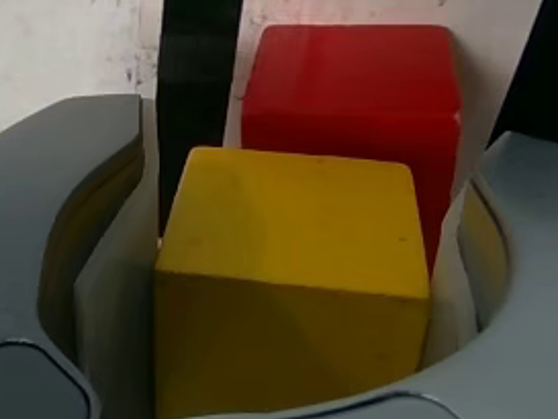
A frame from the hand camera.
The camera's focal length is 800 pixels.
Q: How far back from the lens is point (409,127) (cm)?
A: 15
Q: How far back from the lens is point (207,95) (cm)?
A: 19
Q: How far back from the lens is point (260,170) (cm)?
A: 13
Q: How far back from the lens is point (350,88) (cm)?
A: 16
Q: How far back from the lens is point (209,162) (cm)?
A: 13
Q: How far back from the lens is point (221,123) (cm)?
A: 20
